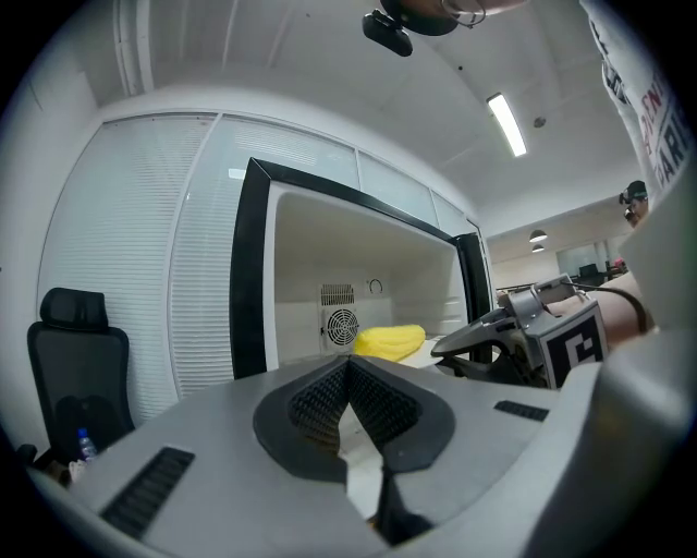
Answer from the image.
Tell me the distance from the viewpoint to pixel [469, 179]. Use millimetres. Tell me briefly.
About 2542 millimetres.
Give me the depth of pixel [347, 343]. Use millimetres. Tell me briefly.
Approximately 343 millimetres.
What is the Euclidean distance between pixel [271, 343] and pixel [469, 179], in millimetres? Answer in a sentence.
It comes to 4018 millimetres.
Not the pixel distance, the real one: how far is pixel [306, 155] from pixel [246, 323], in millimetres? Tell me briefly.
Best guess: 1231 millimetres.
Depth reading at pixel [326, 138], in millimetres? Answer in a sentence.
The camera is 1071 millimetres from pixel [326, 138].
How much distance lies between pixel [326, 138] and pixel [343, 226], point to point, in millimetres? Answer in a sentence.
My estimate is 1374 millimetres.
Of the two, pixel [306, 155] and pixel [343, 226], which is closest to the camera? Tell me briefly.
Should be pixel [343, 226].
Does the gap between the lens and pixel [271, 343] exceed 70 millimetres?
Yes
